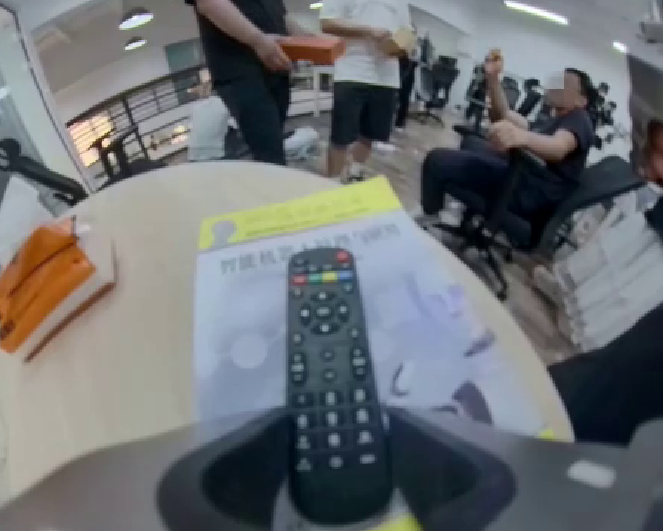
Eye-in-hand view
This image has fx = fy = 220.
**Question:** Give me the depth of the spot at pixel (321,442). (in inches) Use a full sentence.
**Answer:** From the viewpoint of this photo, the spot at pixel (321,442) is 3.1 in away.

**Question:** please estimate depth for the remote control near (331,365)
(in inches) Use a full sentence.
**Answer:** Along the camera's viewing axis, the remote control near (331,365) is 3.9 in out.

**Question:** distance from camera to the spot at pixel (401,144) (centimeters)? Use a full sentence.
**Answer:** The estimated depth of the spot at pixel (401,144) from the camera is 242.8 cm.

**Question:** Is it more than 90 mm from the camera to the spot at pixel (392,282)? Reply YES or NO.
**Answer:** YES.

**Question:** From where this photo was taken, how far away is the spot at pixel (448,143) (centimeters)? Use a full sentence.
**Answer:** From the lens, the spot at pixel (448,143) is about 252.5 cm away.

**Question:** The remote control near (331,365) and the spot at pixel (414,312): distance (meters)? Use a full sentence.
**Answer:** A straight line from the remote control near (331,365) to the spot at pixel (414,312) would be 0.069 m long.

